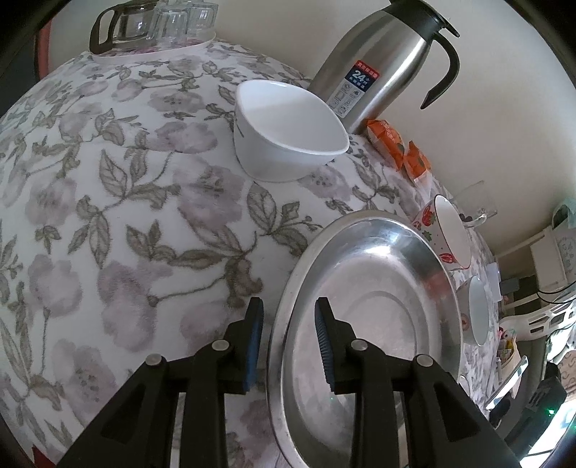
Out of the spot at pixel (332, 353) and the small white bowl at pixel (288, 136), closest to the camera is the spot at pixel (332, 353).
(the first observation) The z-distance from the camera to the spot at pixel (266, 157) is 17 centimeters.
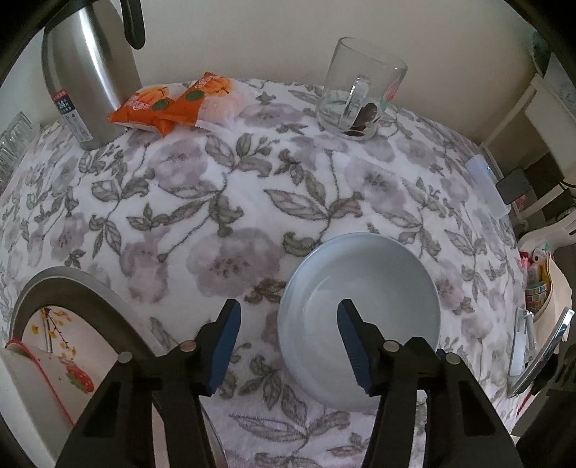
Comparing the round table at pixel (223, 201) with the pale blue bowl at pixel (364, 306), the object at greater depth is the round table.
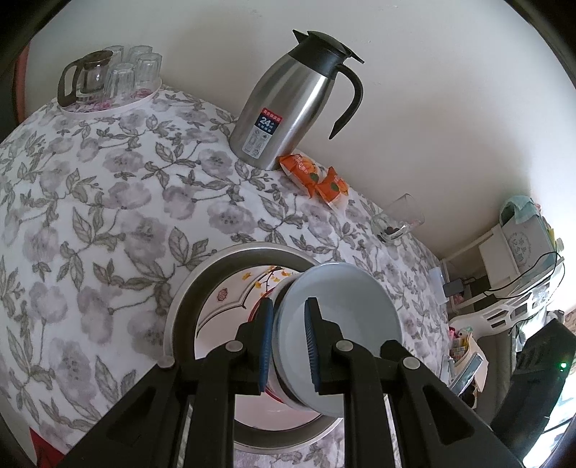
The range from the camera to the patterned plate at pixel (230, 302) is 22 centimeters.
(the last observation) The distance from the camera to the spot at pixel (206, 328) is 19 centimeters.
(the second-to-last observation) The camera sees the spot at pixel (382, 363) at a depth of 7 centimeters.
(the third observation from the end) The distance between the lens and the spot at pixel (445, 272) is 19 centimeters.
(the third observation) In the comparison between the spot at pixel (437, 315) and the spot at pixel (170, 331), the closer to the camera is the spot at pixel (170, 331).
